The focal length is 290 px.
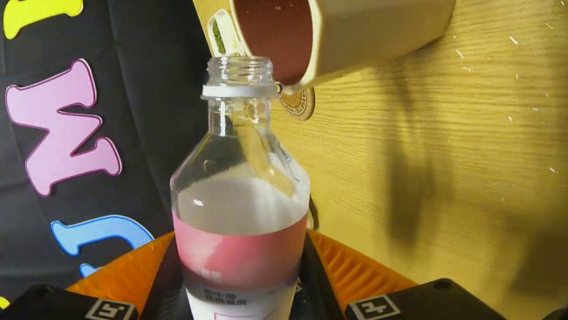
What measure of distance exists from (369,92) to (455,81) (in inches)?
3.38

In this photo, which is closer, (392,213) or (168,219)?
(392,213)

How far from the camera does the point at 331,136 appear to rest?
31.1 cm

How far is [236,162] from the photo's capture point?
10.6 cm

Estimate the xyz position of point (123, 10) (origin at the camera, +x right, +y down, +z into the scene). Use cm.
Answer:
(-42.3, -44.5, 57.3)

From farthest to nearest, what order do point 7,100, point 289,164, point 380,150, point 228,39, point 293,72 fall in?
1. point 7,100
2. point 228,39
3. point 380,150
4. point 293,72
5. point 289,164

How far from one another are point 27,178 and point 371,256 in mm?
803

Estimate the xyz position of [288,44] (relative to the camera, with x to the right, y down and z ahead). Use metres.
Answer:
(0.004, -0.081, 0.162)

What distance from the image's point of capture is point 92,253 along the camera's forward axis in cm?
61.7

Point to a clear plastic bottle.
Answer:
[240, 203]

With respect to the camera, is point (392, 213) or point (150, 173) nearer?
point (392, 213)

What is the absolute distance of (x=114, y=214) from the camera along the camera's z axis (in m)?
0.629

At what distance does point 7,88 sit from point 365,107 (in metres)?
0.858

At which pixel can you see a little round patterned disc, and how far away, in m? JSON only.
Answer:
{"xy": [298, 102], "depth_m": 0.337}

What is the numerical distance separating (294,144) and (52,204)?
65.8 cm

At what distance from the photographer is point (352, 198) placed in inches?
12.70

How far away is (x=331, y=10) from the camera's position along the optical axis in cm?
9.3

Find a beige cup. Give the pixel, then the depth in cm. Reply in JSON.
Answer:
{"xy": [342, 6], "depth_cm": 9.4}

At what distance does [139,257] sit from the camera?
11.5 centimetres

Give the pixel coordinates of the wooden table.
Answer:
(508,142)

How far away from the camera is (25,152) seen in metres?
0.523
